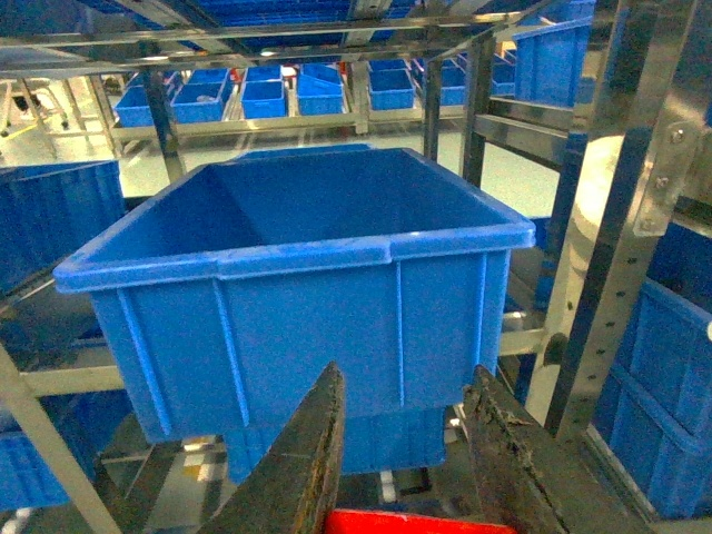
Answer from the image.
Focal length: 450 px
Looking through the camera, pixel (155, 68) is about 37 inches away.
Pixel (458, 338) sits 15 inches from the camera.
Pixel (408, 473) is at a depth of 43 inches.
